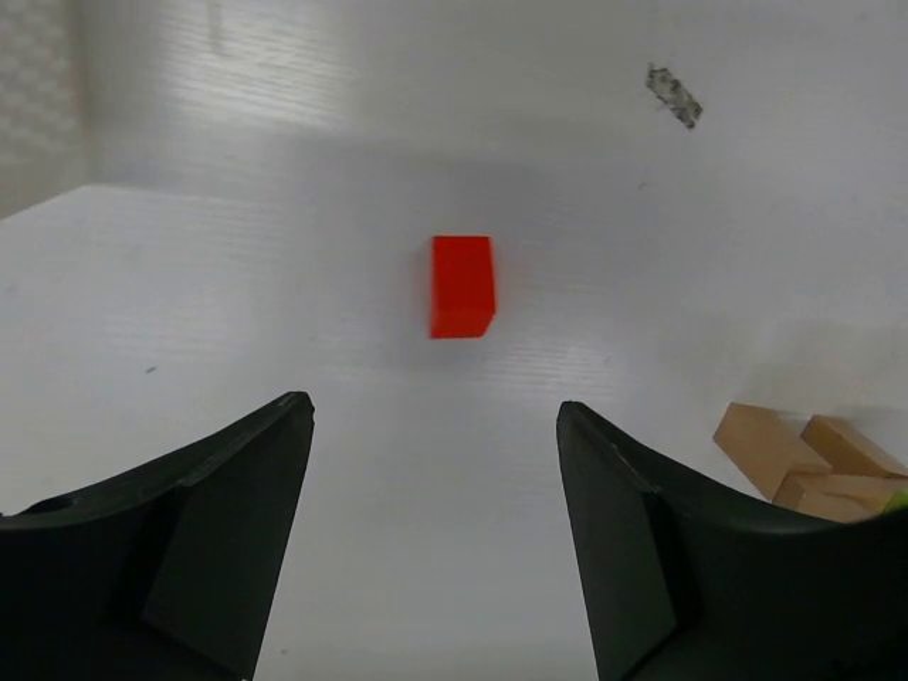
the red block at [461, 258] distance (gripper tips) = 3.9 inches
